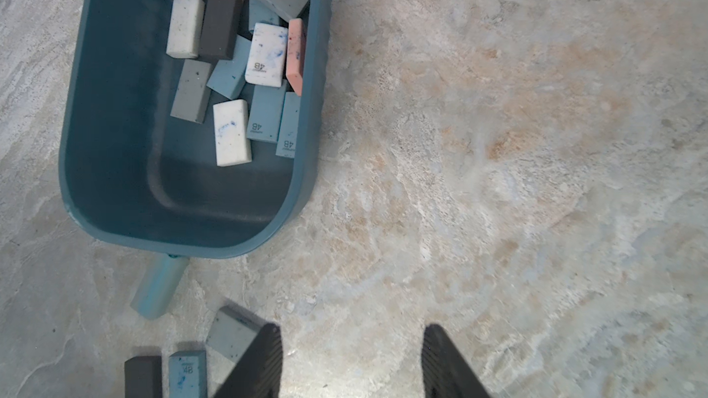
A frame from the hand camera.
Prompt: Suppose someone pokes the white eraser at pixel (x=232, y=146) so it slides left in the picture; does it go toward the centre or away from the centre of the frame?
Response: away from the centre

Prompt: If someone viewed this photo upside down, would the white eraser at pixel (x=232, y=146) look higher than the pink eraser at pixel (x=294, y=32) to them?
Response: yes

Prompt: Were the pink eraser at pixel (x=294, y=32) moved across to the gripper's other side, would it appear right of the gripper in the image?
Response: yes

